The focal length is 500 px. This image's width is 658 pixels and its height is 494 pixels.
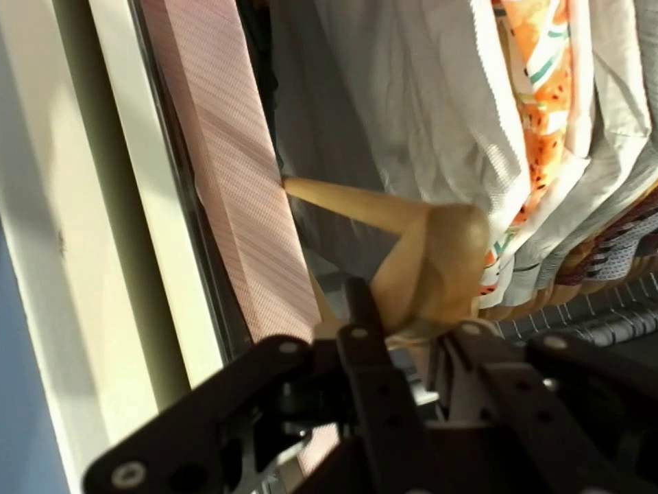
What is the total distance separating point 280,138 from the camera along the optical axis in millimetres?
721

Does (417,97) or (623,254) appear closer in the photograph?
(417,97)

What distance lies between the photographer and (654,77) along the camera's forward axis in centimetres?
39.1

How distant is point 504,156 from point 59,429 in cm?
35.6

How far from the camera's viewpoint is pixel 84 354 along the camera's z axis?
13.9cm

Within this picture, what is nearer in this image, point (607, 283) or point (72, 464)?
point (72, 464)

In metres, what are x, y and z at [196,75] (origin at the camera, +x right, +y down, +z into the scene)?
(-0.065, -0.084, 0.243)

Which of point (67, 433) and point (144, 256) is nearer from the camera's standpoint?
point (67, 433)

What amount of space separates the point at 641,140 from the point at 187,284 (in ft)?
1.19

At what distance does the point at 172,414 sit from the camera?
0.311 ft

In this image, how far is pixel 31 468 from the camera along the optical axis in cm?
12.5

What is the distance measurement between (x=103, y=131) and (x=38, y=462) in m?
0.17

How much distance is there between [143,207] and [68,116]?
0.05m

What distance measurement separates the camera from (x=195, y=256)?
0.833 feet

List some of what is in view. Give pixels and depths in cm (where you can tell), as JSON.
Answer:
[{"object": "watermelon-print shirt", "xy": [545, 116], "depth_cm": 39.1}, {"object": "metal clothes rod", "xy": [641, 325], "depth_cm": 64.9}, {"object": "light wooden hanger", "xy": [445, 254]}]

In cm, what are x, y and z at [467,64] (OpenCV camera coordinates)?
(9.9, -13.2, 37.2)

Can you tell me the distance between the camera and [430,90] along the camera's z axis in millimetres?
439

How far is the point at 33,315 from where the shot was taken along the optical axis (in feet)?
0.44
